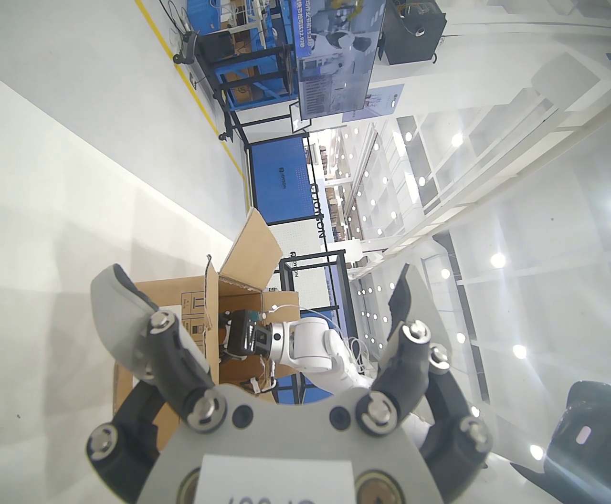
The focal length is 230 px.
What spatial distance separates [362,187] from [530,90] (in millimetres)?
3637

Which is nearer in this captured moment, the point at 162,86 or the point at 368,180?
the point at 162,86

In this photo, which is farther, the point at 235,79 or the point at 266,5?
the point at 235,79

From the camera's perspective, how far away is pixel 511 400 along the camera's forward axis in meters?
4.012

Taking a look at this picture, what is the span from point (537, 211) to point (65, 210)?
5710mm

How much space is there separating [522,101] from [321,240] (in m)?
4.038

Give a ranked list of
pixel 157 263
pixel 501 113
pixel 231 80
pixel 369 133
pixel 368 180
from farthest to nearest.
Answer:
pixel 368 180 → pixel 369 133 → pixel 501 113 → pixel 231 80 → pixel 157 263

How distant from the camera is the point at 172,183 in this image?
63.53 inches

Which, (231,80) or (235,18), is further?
(231,80)

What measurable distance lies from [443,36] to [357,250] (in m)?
4.219

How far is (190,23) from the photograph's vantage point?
213.6cm

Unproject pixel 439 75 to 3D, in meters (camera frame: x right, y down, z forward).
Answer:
(2.063, -2.522, 2.999)

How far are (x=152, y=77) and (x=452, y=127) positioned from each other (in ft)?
17.044

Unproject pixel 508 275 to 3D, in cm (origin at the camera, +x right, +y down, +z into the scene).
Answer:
(405.7, 36.7, 407.4)

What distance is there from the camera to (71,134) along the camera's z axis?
29.5 centimetres

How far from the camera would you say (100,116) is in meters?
1.049

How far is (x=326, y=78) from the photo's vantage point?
2.467m

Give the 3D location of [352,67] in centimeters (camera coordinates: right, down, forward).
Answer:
(65.3, -203.9, 237.6)

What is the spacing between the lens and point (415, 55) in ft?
9.515

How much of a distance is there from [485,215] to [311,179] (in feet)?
11.992

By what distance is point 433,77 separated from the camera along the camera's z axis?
119.20 inches

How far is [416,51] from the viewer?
2.844 m

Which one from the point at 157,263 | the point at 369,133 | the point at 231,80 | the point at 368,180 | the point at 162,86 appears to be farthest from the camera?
the point at 368,180
